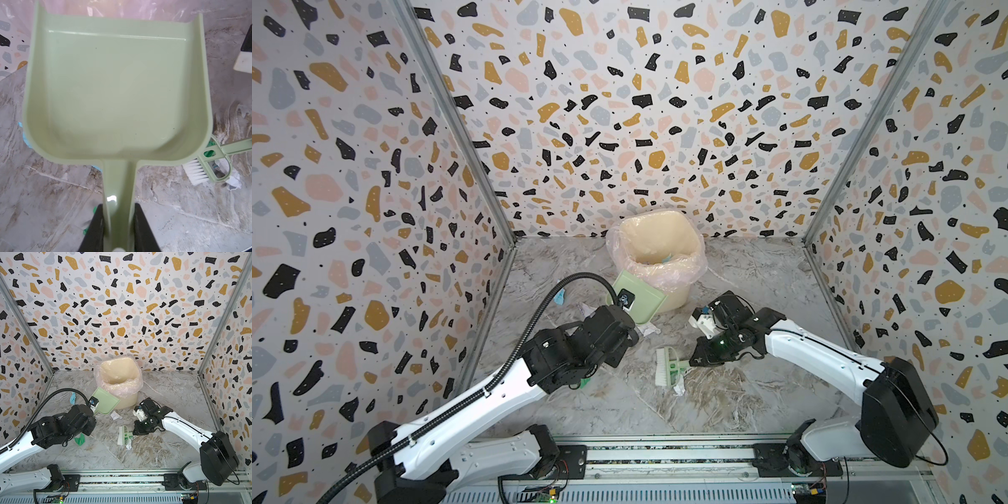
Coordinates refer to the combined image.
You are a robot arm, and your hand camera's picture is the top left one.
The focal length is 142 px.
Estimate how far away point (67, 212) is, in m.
0.341
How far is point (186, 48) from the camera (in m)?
0.118
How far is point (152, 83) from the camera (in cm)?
11.5
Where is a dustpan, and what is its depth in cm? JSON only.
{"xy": [114, 86], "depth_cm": 11.4}
